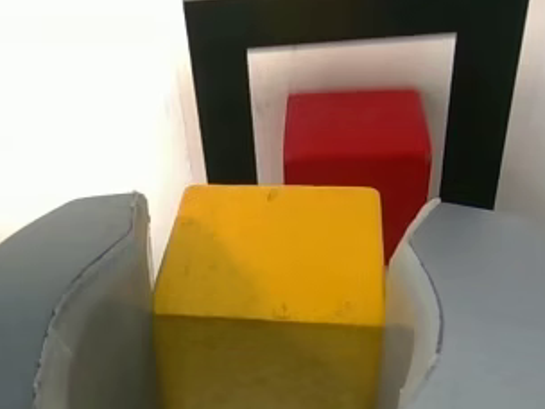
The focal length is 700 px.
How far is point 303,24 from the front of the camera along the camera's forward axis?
221 mm

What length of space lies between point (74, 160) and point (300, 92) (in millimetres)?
85

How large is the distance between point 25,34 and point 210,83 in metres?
0.063

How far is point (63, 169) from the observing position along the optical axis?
25.5cm

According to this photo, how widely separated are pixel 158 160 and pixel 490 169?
0.111 m

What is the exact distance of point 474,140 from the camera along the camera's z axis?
240mm

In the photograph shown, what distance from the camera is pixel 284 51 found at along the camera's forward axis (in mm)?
225

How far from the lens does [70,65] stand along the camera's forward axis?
0.231m

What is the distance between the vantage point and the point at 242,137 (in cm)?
24.4

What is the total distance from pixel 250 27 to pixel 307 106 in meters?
0.030

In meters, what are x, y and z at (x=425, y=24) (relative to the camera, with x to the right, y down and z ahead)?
(0.044, -0.052, 0.220)

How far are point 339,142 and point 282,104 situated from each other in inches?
1.50

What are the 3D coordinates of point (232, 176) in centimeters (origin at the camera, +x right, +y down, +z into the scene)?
(-1.5, -1.0, 25.3)

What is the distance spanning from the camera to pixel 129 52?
0.228 meters

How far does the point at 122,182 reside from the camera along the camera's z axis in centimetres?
25.7

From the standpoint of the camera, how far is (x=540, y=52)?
8.78 inches

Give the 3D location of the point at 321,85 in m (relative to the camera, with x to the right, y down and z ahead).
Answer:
(0.015, -0.037, 0.231)
